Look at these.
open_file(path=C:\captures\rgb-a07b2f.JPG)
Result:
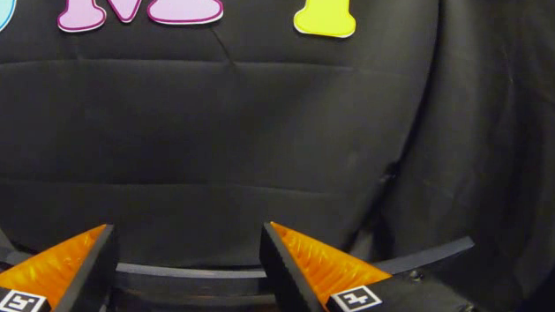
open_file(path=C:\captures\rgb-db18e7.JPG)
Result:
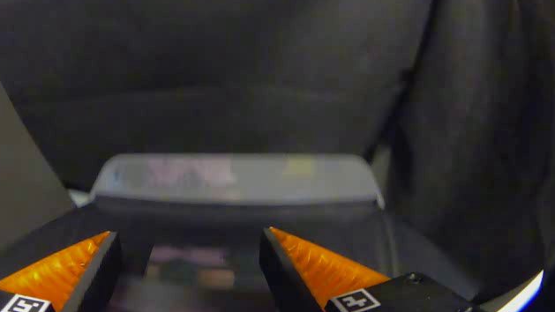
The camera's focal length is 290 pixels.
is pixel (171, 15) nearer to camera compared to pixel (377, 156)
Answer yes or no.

Yes.

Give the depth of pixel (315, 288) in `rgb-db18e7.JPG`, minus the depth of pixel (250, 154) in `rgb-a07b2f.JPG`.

-60.4 cm.

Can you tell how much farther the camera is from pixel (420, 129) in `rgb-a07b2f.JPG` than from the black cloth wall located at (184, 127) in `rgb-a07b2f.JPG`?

Roughly 16.9 cm.

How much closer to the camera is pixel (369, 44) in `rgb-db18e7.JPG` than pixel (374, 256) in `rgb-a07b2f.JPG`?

27.3 cm.

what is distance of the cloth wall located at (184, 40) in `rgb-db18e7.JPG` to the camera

Roughly 58.9 cm.

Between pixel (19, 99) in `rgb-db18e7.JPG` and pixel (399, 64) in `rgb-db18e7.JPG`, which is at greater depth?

Pixel (399, 64) in `rgb-db18e7.JPG`.

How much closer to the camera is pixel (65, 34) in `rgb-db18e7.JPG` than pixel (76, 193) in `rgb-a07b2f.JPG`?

14.5 cm.

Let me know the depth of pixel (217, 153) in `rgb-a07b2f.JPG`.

Roughly 68.0 cm.

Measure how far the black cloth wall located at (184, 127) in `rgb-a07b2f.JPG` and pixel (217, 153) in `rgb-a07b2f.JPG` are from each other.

Roughly 11.1 cm.

